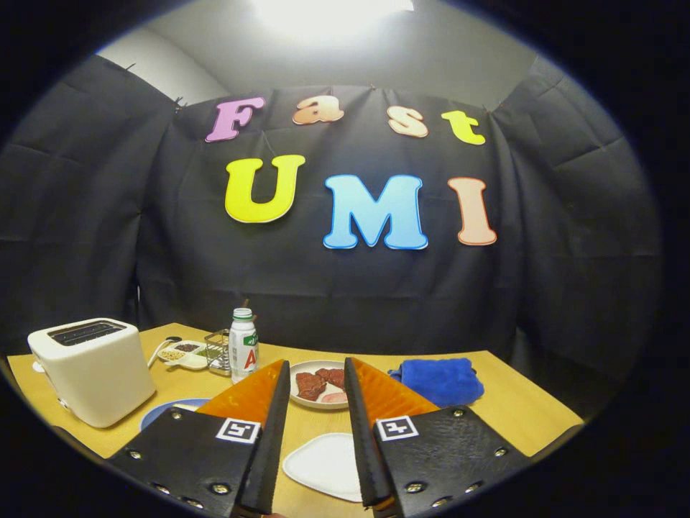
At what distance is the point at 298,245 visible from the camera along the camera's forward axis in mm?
754

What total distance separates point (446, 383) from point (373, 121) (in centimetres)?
101.3

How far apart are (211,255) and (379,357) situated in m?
0.698

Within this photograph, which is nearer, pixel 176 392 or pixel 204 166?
pixel 176 392

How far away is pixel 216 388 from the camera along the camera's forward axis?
35.7 centimetres

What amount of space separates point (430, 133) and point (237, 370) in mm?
1102

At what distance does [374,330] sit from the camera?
2.365 ft

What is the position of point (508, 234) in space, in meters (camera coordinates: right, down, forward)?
(0.634, -0.110, 0.716)

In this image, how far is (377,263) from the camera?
2.431 ft

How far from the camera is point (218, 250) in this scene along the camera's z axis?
0.749 metres

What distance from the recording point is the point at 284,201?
0.774 m

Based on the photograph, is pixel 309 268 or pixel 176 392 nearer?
pixel 176 392

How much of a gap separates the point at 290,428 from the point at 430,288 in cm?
61.9

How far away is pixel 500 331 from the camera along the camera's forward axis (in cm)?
71.2

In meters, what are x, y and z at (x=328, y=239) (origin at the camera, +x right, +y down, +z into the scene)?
(-0.052, -0.074, 0.752)

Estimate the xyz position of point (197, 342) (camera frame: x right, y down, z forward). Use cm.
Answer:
(-43.9, 29.1, 55.3)

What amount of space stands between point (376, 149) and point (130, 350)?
97.7cm

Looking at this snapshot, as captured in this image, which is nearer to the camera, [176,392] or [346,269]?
[176,392]

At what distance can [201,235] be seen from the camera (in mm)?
752

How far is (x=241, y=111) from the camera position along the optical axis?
32.70 inches

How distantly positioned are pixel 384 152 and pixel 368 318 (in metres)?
0.681
